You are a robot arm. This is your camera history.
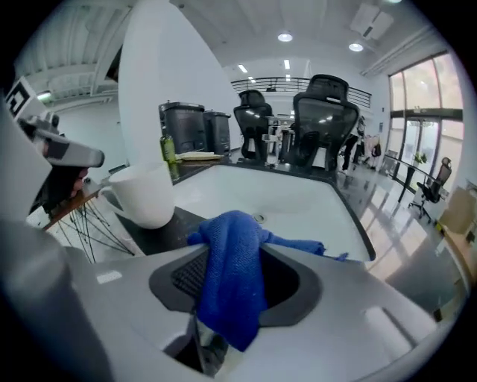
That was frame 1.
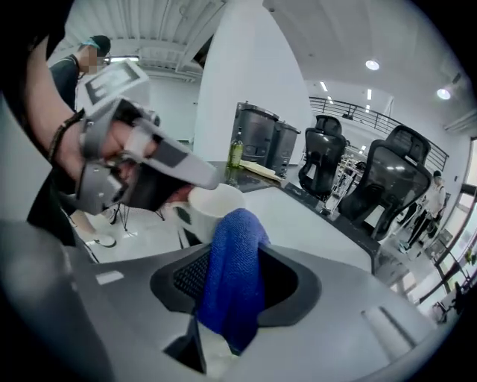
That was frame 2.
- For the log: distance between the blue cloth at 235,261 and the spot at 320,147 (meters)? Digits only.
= 1.270
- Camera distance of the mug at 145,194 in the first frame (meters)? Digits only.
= 0.105
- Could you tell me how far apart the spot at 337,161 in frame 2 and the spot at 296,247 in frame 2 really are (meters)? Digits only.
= 1.070
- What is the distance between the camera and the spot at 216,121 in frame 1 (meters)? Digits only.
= 1.611
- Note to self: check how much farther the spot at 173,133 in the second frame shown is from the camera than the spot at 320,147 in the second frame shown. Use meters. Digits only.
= 2.508
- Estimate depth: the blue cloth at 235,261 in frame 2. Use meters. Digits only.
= 0.078
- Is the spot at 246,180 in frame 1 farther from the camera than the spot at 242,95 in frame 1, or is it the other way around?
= spot at 242,95 in frame 1
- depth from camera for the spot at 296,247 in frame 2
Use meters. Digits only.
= 0.216
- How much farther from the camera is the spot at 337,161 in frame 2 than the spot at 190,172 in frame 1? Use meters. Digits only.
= 0.470
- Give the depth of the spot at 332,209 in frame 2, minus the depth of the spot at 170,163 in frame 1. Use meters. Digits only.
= -0.125
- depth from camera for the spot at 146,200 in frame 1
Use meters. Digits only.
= 0.107
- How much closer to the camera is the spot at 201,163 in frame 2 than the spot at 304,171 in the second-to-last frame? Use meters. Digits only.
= 0.274
